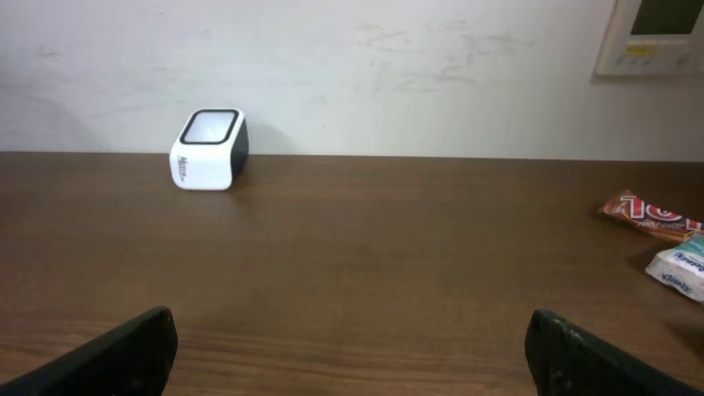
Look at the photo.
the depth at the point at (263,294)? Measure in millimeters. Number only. 340
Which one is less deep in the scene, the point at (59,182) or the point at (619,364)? point at (619,364)
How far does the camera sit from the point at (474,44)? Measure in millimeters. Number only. 537
